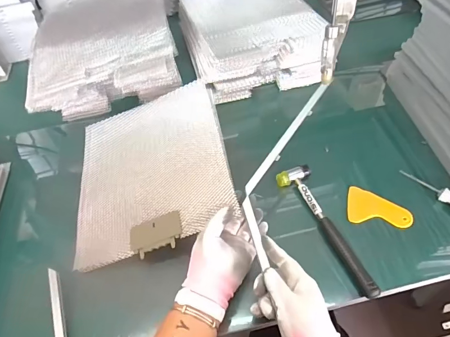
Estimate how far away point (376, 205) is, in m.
0.573
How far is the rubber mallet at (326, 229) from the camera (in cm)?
55.2
